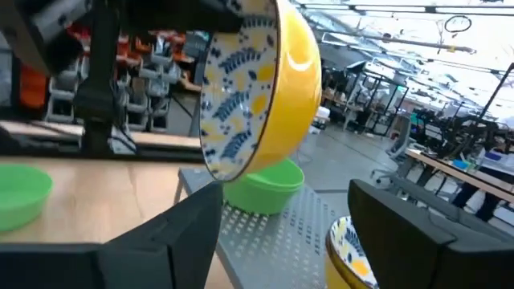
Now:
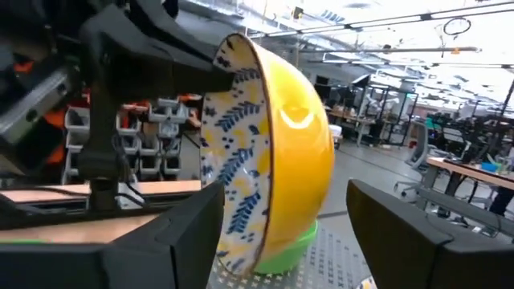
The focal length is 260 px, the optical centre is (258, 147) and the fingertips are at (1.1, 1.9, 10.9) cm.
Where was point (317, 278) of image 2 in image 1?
[296, 236]
